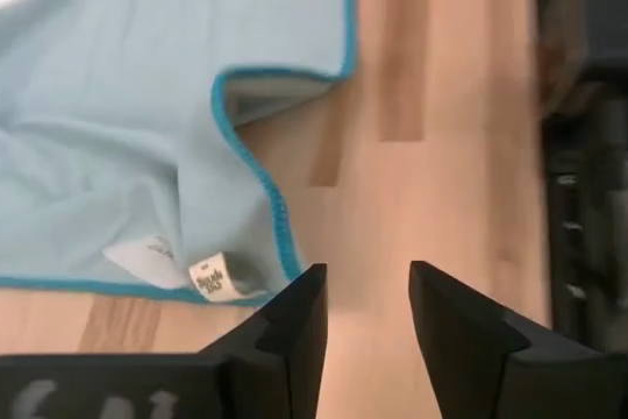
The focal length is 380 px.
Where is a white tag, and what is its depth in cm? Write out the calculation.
Pixel: (143, 256)
Edges: (140, 278), (160, 238)
Span in pixels = √((160 − 140)² + (278 − 238)²) = 45 px
Real span ≈ 2.4 cm
Depth = focal length × real span ÷ span in pixels = 380 × 2.4 ÷ 45 = 20.3 cm
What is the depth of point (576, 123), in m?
0.159
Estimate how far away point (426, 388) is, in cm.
15.6
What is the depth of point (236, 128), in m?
0.227
